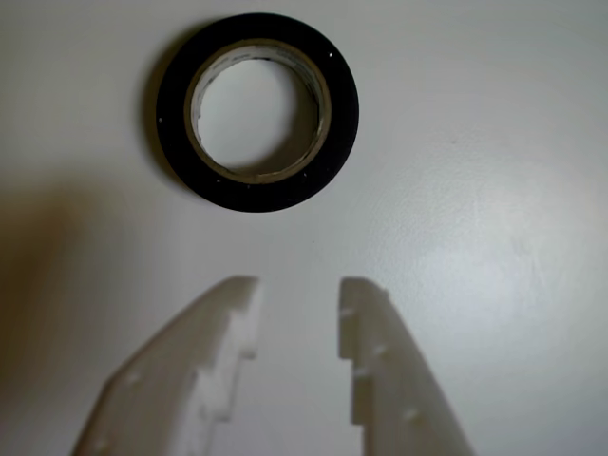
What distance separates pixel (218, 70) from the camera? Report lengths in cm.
Roughly 15.8 cm from the viewpoint.
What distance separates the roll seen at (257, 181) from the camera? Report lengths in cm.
Roughly 15.1 cm from the viewpoint.
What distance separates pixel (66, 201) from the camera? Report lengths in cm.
Roughly 15.5 cm from the viewpoint.
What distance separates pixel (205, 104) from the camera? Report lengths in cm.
Roughly 16.4 cm from the viewpoint.
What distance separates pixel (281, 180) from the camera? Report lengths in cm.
Roughly 15.1 cm from the viewpoint.
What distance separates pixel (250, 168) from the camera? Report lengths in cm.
Roughly 16.4 cm from the viewpoint.
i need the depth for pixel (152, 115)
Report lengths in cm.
I'd estimate 15.7 cm.
